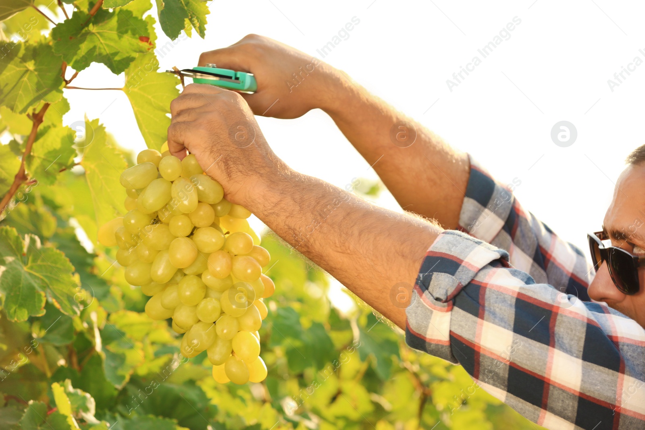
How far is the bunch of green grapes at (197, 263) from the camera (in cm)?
209.7
